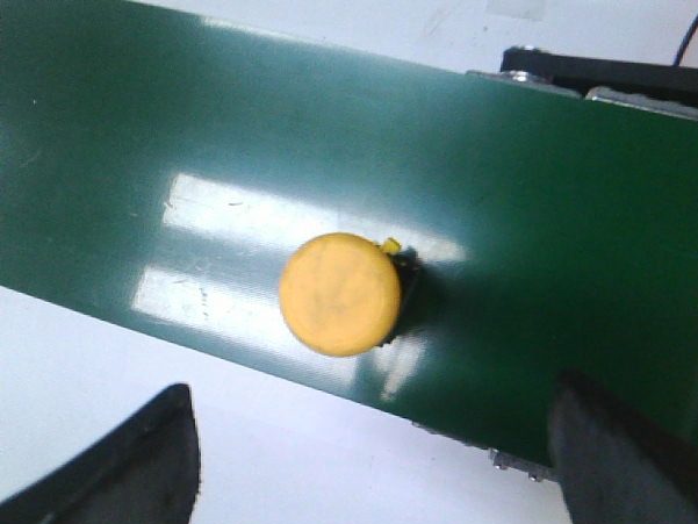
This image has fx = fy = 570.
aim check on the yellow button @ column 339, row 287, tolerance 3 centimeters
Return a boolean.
True
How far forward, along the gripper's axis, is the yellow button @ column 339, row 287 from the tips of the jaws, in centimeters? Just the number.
4.6
